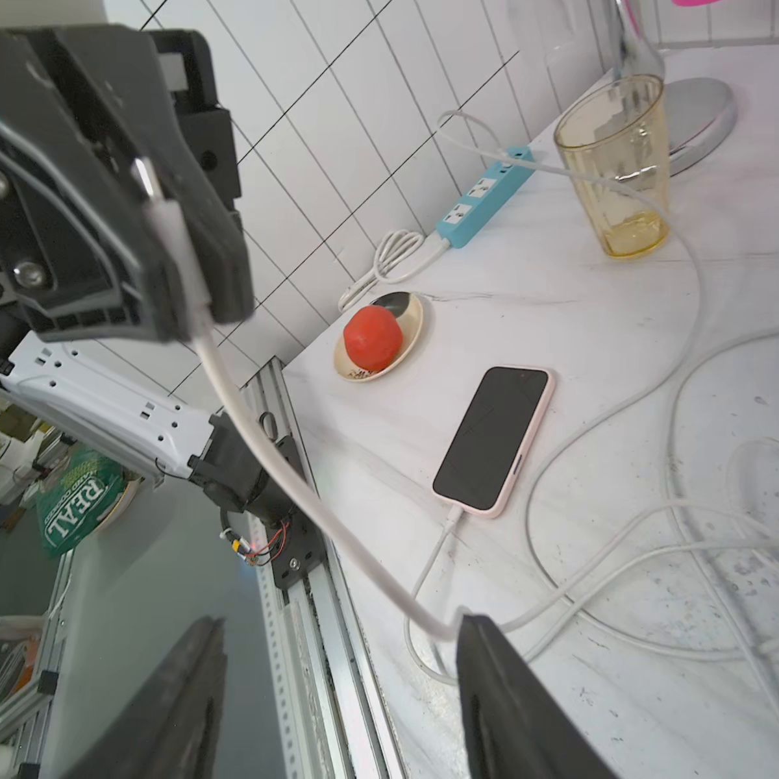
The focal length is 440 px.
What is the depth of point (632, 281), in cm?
44.0
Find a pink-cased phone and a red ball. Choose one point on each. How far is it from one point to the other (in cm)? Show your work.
Pink-cased phone: pixel (543, 404), depth ≈ 41.7 cm
Red ball: pixel (374, 333), depth ≈ 57.2 cm
Offset across the image ≈ 17.1 cm
Depth offset = 57.2 − 41.7 = 15.5 cm
Total distance = √(offset across the image² + depth offset²) = √(17.1² + 15.5²) = 23.1 cm
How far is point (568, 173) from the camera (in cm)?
40.9
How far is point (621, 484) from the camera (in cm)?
34.6
